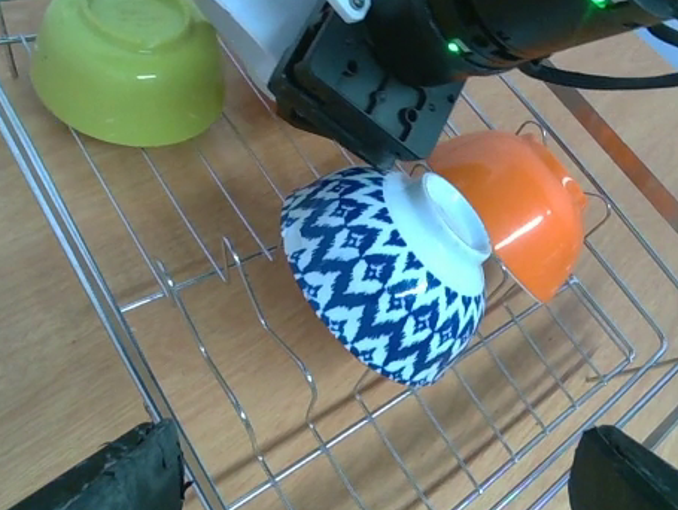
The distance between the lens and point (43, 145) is 357 millimetres.
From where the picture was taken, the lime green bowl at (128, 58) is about 319 millimetres away.
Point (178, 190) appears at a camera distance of 367 millimetres.
